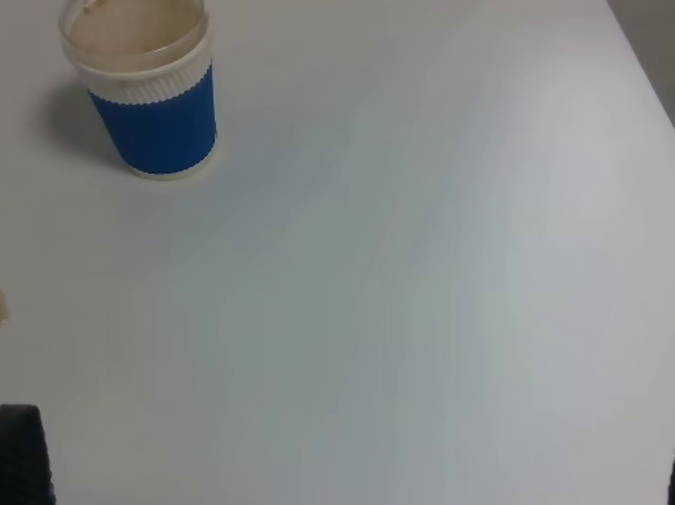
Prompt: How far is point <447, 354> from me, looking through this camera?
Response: 0.384 meters

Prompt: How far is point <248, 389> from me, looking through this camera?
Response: 0.374 meters

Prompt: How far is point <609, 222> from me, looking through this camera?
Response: 0.435 meters

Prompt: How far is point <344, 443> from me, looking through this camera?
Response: 0.355 meters

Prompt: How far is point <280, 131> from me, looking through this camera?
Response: 0.489 meters

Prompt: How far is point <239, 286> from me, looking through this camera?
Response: 0.413 meters

